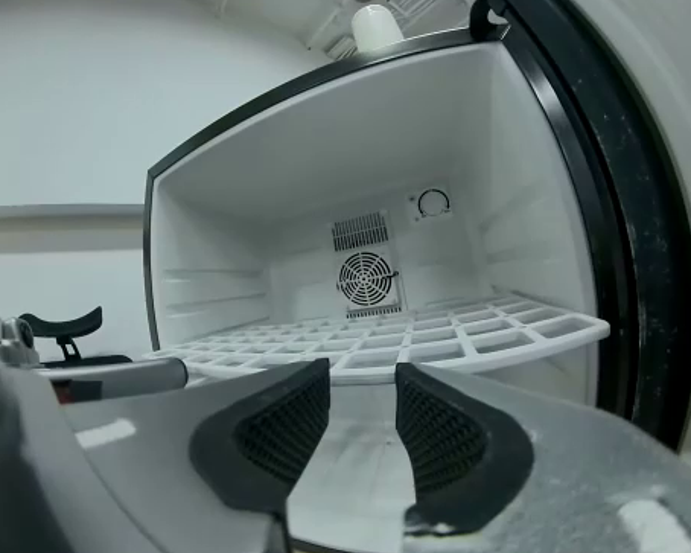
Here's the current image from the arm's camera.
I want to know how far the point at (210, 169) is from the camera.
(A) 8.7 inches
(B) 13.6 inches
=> (A) 8.7 inches
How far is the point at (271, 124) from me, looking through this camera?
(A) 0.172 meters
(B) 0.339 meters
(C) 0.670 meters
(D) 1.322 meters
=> (A) 0.172 meters
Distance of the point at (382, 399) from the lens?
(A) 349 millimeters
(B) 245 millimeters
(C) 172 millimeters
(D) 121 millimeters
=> (A) 349 millimeters
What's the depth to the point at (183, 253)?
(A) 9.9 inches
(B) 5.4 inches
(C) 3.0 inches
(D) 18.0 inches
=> (A) 9.9 inches
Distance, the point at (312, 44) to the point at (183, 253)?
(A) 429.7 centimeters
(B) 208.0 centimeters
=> (B) 208.0 centimeters
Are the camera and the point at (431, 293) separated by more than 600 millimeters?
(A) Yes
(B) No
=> (B) No
